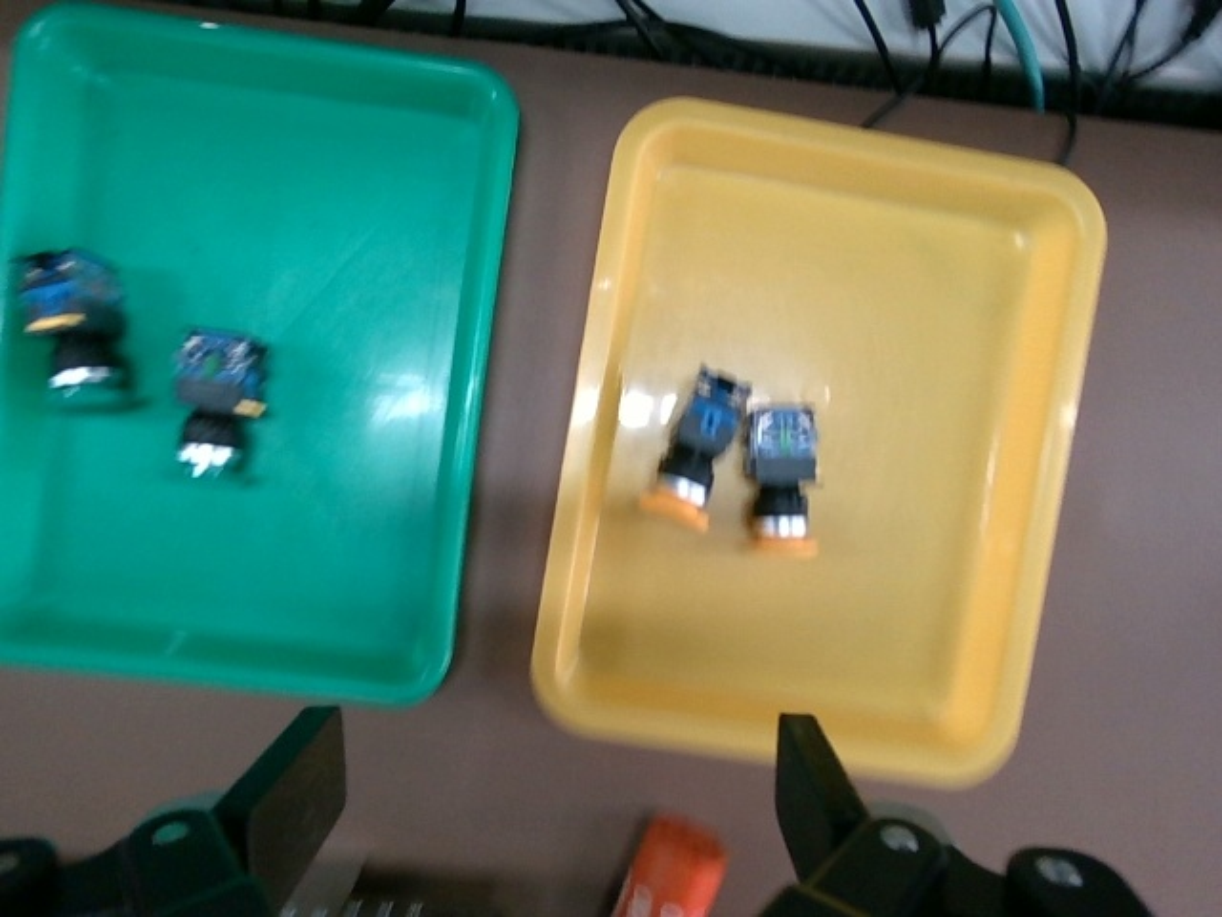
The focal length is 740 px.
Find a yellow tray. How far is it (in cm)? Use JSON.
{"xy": [898, 285], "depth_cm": 41.6}
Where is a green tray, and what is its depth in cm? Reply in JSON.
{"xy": [294, 191], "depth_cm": 40.0}
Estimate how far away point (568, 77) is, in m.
0.41
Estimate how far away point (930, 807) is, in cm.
42.1
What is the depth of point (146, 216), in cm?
39.7
